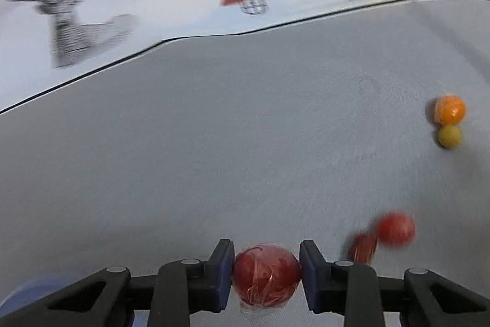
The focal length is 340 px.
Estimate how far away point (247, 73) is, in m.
0.35
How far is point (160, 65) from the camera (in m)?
0.35
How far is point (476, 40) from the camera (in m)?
0.40
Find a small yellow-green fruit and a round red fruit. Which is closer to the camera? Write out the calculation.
Small yellow-green fruit: pixel (449, 137), depth ≈ 32.2 cm
Round red fruit: pixel (266, 280), depth ≈ 12.2 cm
Compare the depths: 12.2 < 32.2
Closer: round red fruit
